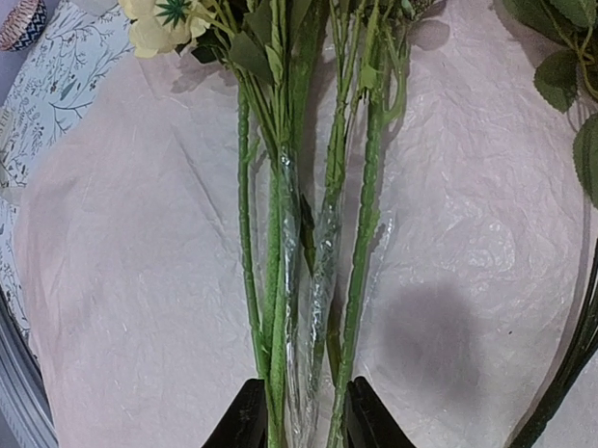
Find the distance between the point at [206, 196] and the camera. Answer in centimetres.
about 17.1 cm
Quick one: depth of the point at [557, 161]? Answer in centimetres.
about 11.5 cm
please estimate depth for the point at [341, 172]
Answer in centimetres.
about 12.4 cm
Measure the point at [31, 109] to the point at [477, 307], straight line. Answer in centimetres.
about 50.2 cm
How far does the point at [31, 109] lie from the point of view of this shot? Answer in centimetres.
about 31.2 cm
